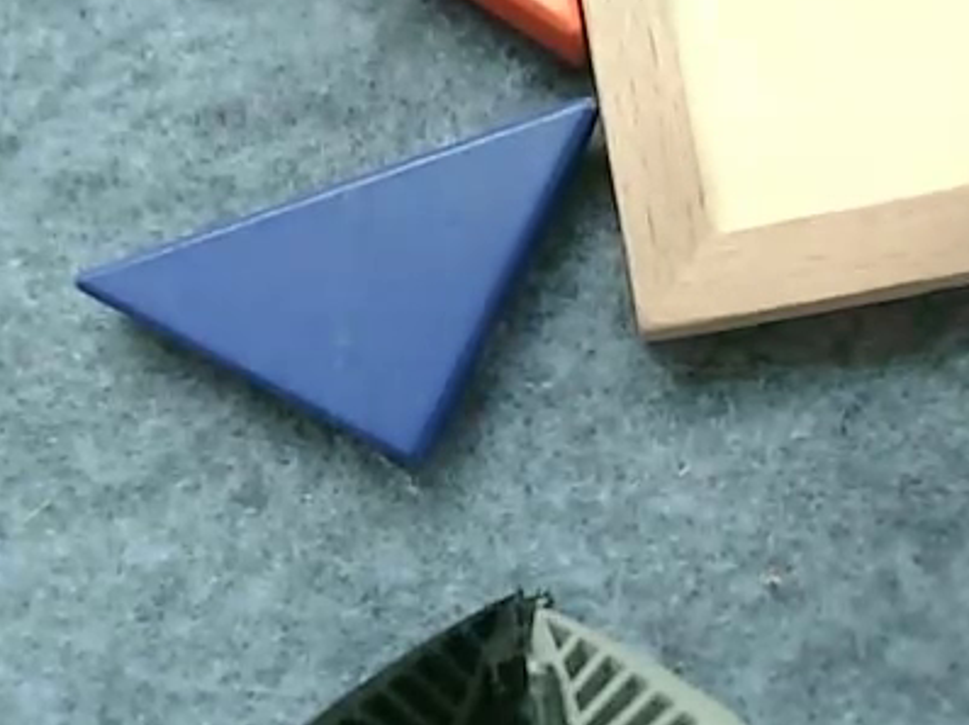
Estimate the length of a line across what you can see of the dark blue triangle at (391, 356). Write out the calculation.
Real size ~ 3.3 cm
Edge pixels: (333, 188), (425, 452)
Size in pixels = sqrt((425 - 333)**2 + (452 - 188)**2) = 280 px
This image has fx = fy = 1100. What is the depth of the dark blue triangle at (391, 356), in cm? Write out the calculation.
Depth = focal length * real size / size in pixels = 1100 * 3.3 / 280 = 13.0 cm
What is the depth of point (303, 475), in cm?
13.8
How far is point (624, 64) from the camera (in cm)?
12.8
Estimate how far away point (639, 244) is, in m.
0.126
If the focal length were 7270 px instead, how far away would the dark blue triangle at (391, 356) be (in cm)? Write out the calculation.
Depth = focal length * real size / size in pixels = 7270 * 3.3 / 280 = 85.7 cm
